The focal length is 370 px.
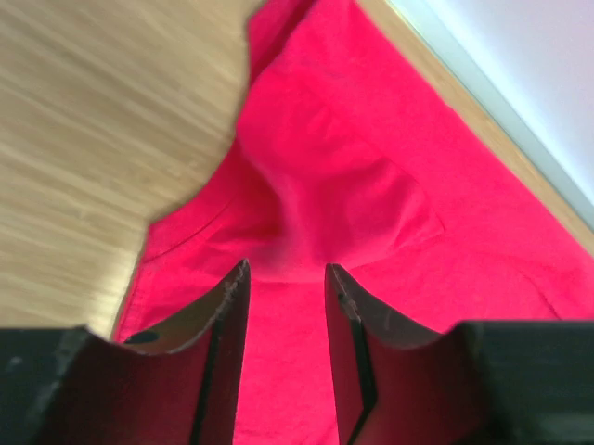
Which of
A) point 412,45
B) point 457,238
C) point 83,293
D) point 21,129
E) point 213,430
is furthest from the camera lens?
point 457,238

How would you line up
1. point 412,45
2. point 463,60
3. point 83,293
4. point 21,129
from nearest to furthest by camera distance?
point 21,129 < point 83,293 < point 412,45 < point 463,60

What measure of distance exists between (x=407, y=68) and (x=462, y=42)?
0.228 ft

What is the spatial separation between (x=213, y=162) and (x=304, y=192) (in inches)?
2.62

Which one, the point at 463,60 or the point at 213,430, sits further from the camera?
the point at 463,60

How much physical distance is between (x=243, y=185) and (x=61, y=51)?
117 mm

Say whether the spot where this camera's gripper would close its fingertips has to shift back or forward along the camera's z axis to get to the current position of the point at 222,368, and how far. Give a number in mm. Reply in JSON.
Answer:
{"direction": "back", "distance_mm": 64}

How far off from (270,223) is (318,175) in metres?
0.050

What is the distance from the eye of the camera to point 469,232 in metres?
0.347

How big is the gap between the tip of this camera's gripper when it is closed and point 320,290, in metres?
0.136

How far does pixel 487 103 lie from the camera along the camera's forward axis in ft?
1.091

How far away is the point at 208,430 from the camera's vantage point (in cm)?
7.3

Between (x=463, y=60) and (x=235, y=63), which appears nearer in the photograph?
(x=235, y=63)

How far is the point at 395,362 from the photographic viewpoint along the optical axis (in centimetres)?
5.2

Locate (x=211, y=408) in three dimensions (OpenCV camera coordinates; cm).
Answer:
(-1.8, 3.7, 7.3)

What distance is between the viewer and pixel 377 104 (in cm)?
26.8

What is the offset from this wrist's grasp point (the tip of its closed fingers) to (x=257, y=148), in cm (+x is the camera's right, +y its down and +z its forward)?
(-2.3, -6.7, 8.6)

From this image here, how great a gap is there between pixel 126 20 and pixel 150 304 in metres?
0.161

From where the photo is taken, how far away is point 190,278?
233 millimetres

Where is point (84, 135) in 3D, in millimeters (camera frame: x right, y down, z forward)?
(-113, -47, 192)

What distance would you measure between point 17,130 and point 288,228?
0.158m

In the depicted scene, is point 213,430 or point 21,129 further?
point 21,129

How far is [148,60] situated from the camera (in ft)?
0.650

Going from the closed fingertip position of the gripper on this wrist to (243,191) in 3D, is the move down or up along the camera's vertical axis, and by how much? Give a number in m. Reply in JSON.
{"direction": "up", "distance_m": 0.040}

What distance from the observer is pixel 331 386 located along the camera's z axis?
0.308m

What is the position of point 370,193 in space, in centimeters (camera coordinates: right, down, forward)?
(5.6, -2.4, 28.0)

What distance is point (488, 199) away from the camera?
0.348m
